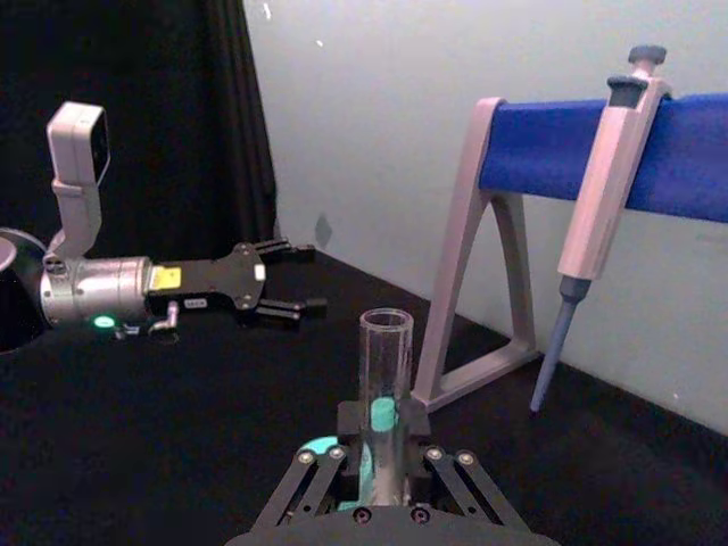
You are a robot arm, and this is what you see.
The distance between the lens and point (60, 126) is 27.0 cm.
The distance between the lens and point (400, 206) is 65.8 cm.
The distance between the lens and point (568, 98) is 41.7 cm.
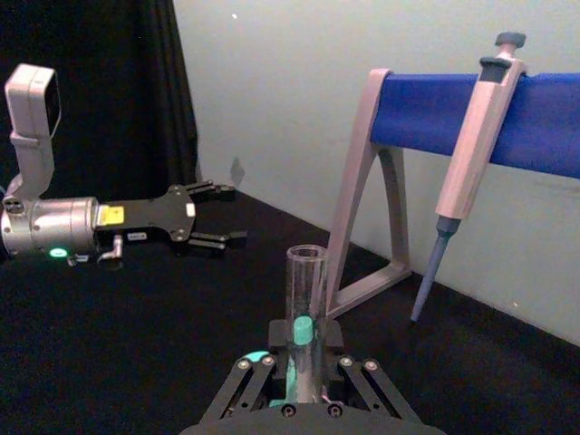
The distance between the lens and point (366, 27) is 47.5 cm.
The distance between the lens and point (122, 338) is 38.7 cm.
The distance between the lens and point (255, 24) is 65.0 cm.
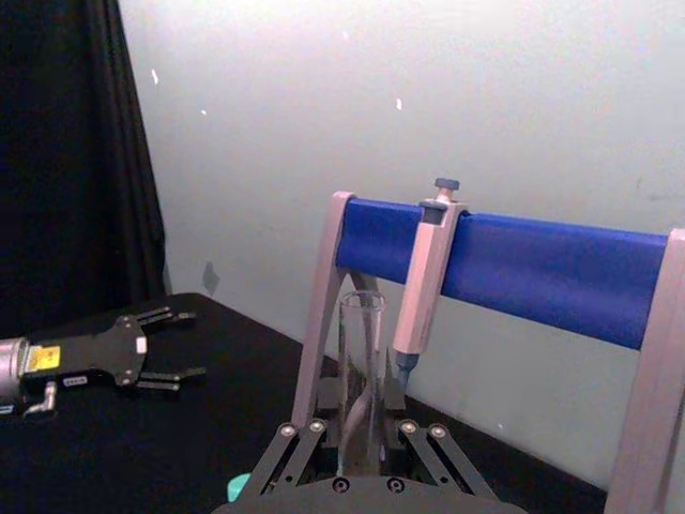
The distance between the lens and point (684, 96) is 30.3 cm.
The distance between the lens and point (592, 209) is 35.9 cm.
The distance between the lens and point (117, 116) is 88.6 cm.
